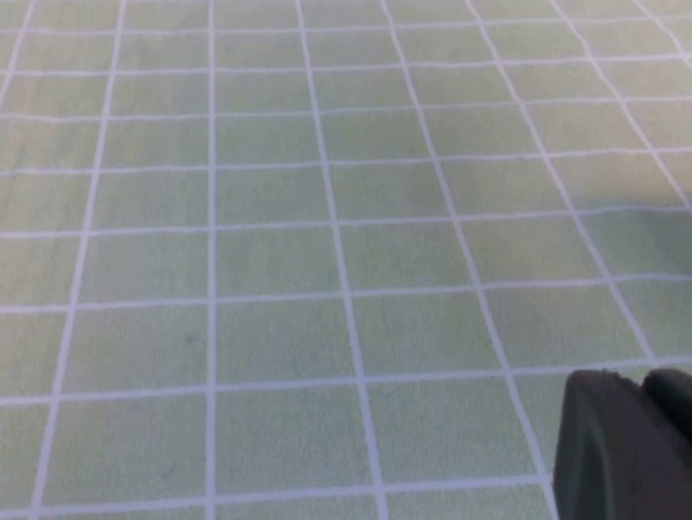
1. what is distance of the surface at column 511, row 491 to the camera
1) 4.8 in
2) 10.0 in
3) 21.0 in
2
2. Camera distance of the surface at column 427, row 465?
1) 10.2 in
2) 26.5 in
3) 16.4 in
1
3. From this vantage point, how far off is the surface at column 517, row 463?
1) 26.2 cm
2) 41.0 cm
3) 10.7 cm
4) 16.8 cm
1
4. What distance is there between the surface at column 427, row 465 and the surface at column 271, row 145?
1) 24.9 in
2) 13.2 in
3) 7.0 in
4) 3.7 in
3
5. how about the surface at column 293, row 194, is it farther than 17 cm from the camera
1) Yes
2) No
1
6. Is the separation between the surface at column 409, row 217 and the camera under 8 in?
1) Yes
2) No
2
